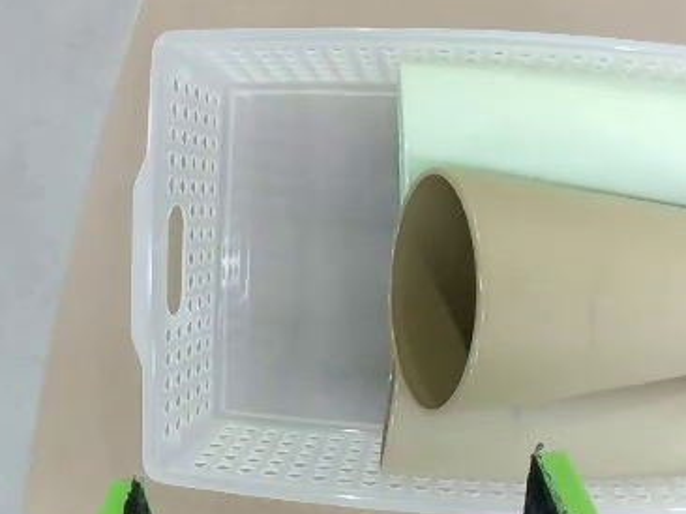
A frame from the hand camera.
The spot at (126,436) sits 15.4 in from the camera.
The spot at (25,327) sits 52.7 in from the camera.
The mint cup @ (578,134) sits 10.4 in from the camera.
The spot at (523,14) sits 13.4 in from the camera.
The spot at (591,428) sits 11.2 in from the camera.
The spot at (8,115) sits 52.0 in from the camera.
